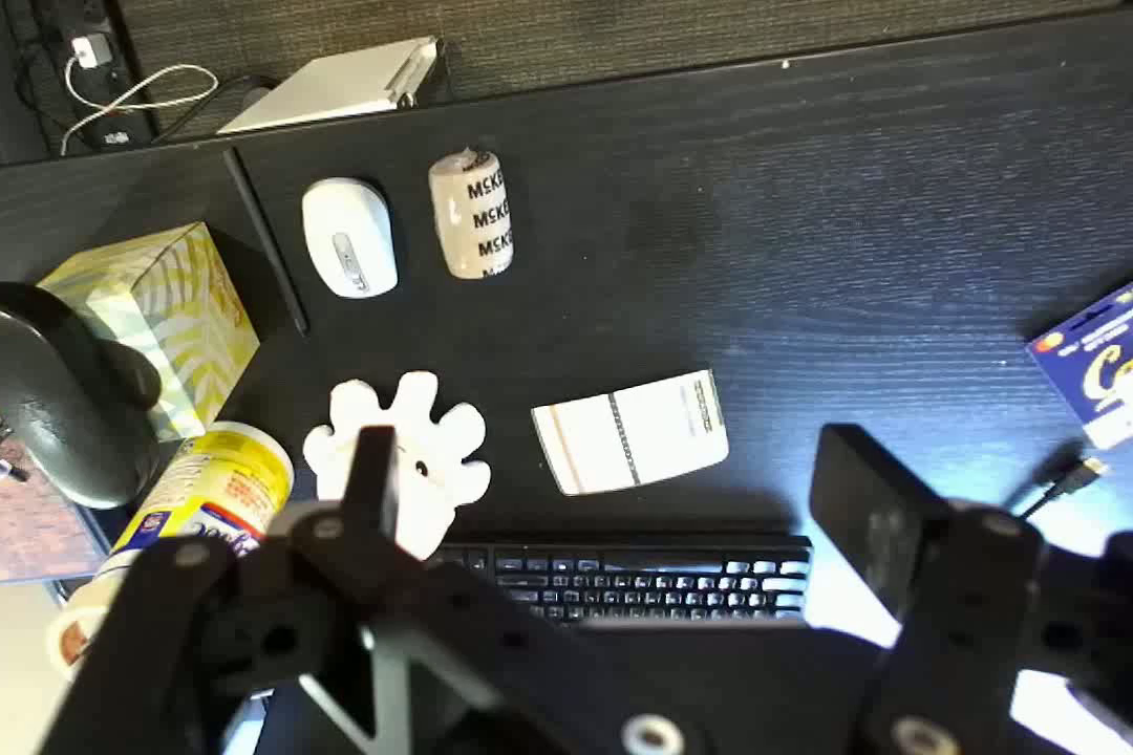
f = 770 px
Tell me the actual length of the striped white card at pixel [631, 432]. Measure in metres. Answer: 0.153 m or so.
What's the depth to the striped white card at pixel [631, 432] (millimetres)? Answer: Close to 654 mm.
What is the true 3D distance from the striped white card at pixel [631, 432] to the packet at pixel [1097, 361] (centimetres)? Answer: I get 35.5 cm.
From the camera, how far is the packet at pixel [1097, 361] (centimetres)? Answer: Estimated at 59.1 cm.
